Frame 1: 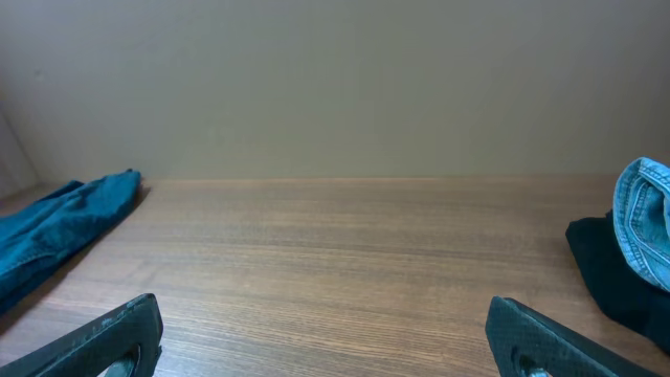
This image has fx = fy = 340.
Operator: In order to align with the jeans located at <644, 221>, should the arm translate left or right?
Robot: right
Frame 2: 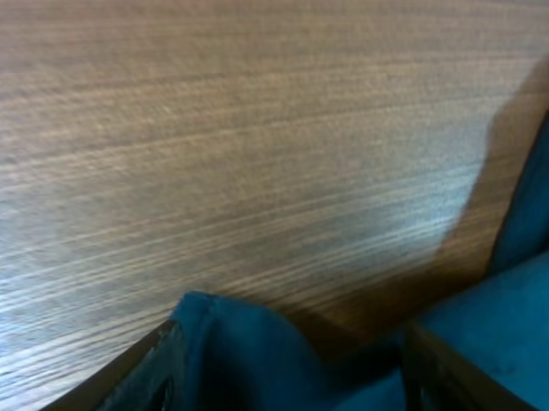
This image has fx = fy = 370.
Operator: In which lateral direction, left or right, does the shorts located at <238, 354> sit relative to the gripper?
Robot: left
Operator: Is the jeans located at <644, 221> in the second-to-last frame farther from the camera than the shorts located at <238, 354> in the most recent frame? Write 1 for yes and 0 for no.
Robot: 1
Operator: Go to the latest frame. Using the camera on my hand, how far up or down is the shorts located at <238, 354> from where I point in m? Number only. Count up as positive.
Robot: -0.035
